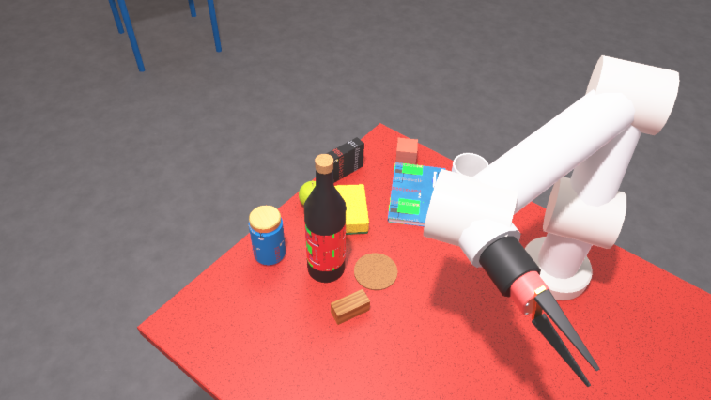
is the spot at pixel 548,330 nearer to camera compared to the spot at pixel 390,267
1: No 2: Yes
2
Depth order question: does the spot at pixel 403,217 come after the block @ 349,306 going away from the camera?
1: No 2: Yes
2
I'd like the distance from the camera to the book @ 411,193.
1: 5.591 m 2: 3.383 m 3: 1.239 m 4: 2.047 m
3
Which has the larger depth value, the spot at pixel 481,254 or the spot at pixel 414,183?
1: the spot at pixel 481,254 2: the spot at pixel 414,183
2
